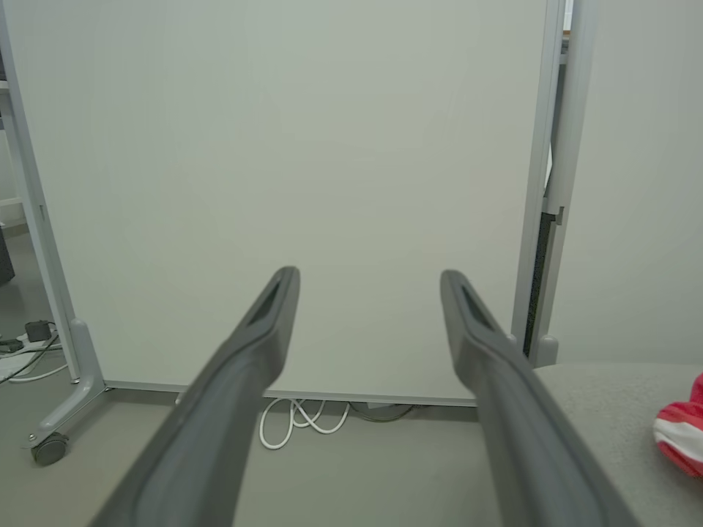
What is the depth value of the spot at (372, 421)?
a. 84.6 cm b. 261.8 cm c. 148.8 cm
a
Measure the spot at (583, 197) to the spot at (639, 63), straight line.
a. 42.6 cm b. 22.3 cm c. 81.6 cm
b
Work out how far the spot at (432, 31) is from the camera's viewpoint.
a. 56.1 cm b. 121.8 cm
a
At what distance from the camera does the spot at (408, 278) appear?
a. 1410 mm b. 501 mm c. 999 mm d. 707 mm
d
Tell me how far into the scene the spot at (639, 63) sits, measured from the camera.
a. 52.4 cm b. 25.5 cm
a
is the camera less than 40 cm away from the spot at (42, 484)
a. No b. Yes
a
